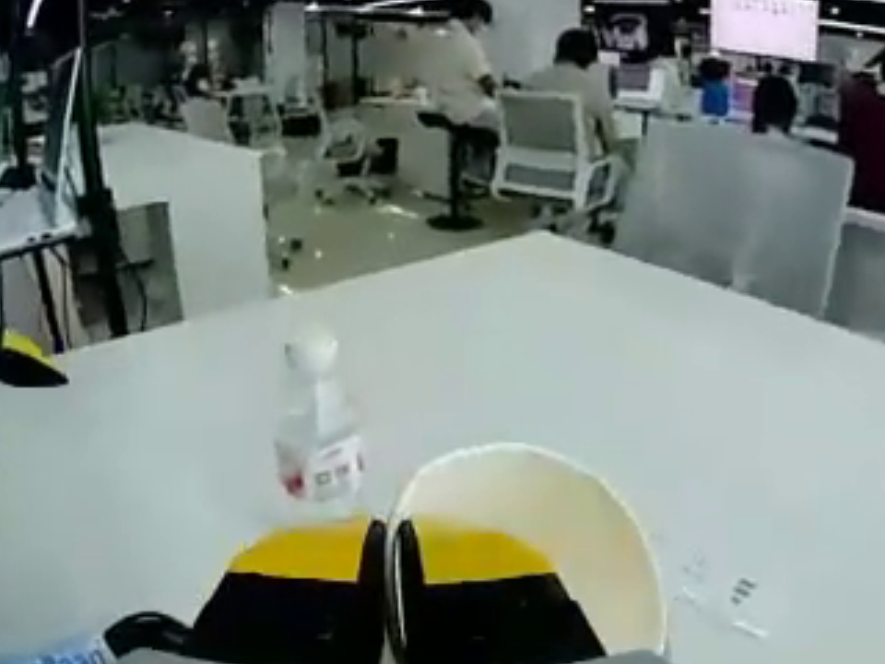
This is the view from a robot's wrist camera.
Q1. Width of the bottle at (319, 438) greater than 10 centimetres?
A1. no

